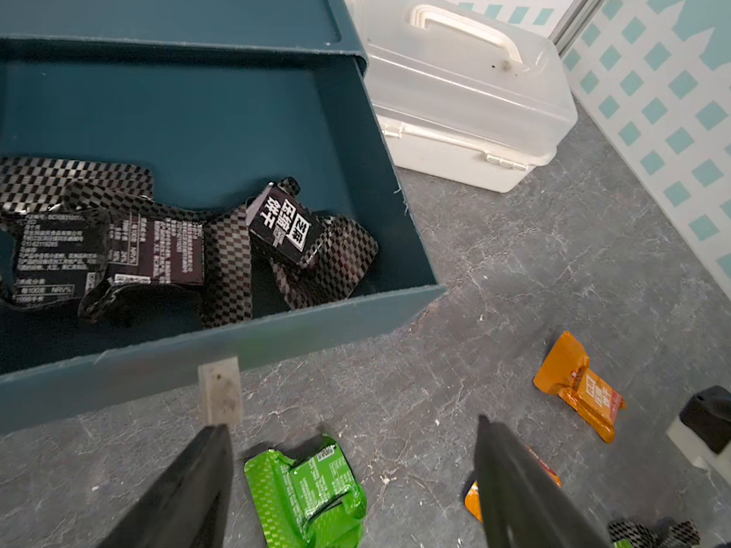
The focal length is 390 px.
Q1. Imagine a barrier running down the right edge of the frame. Which would be nearer to it sideways, the green packet at (x=308, y=497) or the pale loop handle?
A1. The pale loop handle

Q2. If the green packet at (x=308, y=497) and the pale loop handle got mixed up and traded places, where would the pale loop handle sit relative to the green packet at (x=308, y=497) afterward, left or right?
A2. Left

Q3. In a depth map from this camera where larger values mean farther, would the pale loop handle have a larger value than the green packet at (x=308, y=497)?
A3. Yes

Q4. If the two objects were actually the same size, which would look bigger in the image, the pale loop handle or the green packet at (x=308, y=497)?
A4. The green packet

